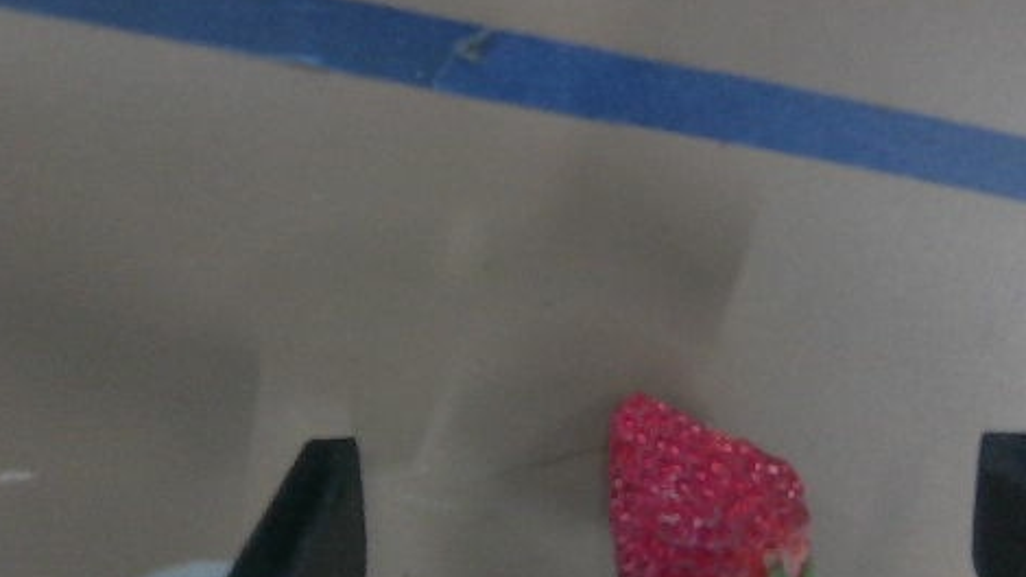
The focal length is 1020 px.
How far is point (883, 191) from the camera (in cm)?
15.3
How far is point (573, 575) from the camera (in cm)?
17.1
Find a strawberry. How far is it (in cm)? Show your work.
Pixel: (708, 512)
Edges: (612, 526), (808, 526)
Size in the image = 808 − 612 = 196 px
True size ≈ 2.8 cm
Depth = focal length × true size / size in the image = 1020 × 2.8 / 196 = 14.6 cm
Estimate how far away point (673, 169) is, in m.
0.144
